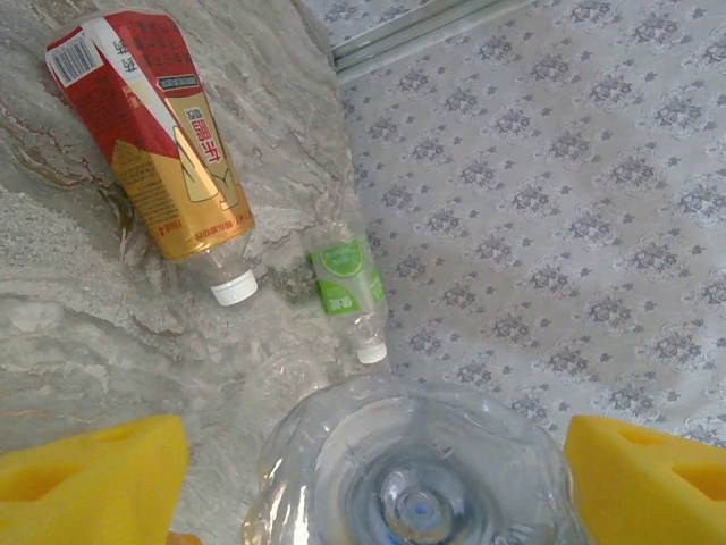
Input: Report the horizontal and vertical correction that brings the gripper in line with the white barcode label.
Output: 163 mm left, 73 mm up
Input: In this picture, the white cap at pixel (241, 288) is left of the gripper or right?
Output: left
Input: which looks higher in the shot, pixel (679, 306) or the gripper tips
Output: pixel (679, 306)
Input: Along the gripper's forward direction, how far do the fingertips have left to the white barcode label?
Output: about 194 mm
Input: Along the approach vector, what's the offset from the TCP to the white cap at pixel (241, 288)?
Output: about 202 mm
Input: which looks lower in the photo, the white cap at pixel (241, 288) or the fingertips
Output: the fingertips
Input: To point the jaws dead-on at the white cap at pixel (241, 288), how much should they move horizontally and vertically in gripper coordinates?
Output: 92 mm left, 70 mm down
